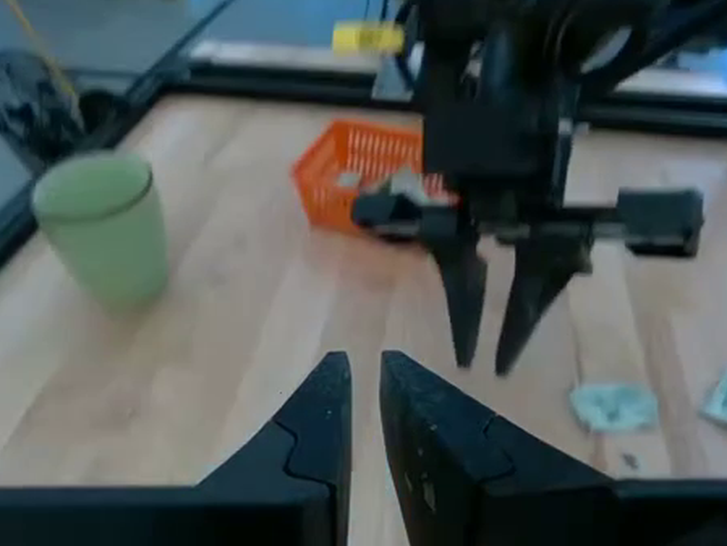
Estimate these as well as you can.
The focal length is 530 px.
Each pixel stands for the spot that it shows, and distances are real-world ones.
what is distance between the spot at pixel (133, 413) and the spot at pixel (214, 13)
Reply in plain English.
=> The distance is about 388.5 cm.
what is distance between the spot at pixel (123, 238) and the spot at pixel (13, 169)
Reply in plain English.
=> The distance is about 226.2 cm.
what is distance between the spot at pixel (551, 140) and the spot at pixel (400, 477)
Reply in plain English.
=> The distance is about 20.6 cm.
Between the spot at pixel (133, 413) and the spot at pixel (214, 13), which is nearer the lens? Reply in plain English.
=> It's the spot at pixel (133, 413).
